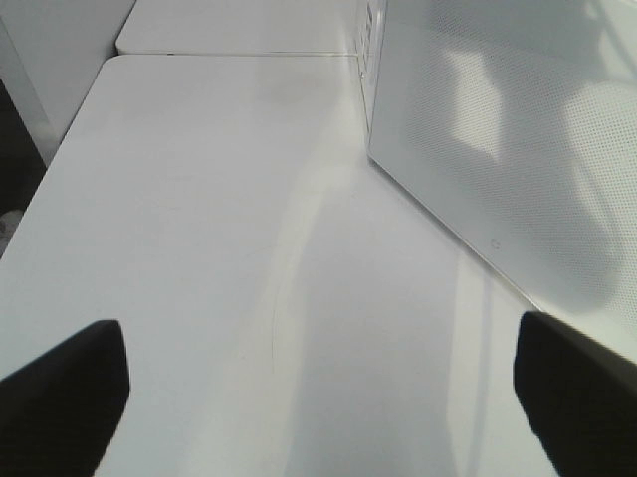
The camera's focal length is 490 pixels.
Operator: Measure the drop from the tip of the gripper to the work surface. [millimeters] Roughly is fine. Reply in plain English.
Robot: The tips are 258 mm up.
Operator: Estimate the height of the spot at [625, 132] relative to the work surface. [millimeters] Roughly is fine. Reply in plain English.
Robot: It's 184 mm up.
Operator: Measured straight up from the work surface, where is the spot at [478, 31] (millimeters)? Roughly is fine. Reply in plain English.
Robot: Its height is 196 mm.
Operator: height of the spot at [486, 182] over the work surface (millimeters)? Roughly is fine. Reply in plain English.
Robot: Its height is 84 mm.
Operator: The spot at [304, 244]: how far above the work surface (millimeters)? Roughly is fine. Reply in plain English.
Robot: It's 0 mm up.
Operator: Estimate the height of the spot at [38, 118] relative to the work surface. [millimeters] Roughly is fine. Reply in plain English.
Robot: Its height is 32 mm.
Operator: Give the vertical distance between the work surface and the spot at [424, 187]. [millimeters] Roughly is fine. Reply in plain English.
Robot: It's 25 mm up.
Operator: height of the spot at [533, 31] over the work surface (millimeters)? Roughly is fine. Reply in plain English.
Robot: It's 214 mm up.
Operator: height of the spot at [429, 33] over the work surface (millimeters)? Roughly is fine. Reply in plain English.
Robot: Its height is 171 mm.
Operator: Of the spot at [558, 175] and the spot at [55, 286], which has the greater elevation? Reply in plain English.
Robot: It's the spot at [558, 175].
